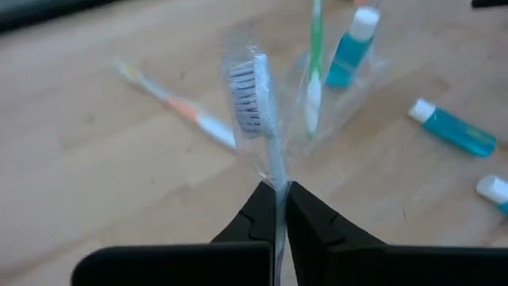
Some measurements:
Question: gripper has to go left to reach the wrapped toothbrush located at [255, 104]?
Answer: Yep.

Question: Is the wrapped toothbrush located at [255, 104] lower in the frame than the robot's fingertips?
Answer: Nope.

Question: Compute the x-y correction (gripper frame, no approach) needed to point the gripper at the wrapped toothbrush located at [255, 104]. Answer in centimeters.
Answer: 1.0 centimeters to the left; 3.4 centimeters up.

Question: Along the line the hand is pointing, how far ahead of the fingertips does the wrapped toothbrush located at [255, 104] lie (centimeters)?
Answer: About 1.1 centimeters.

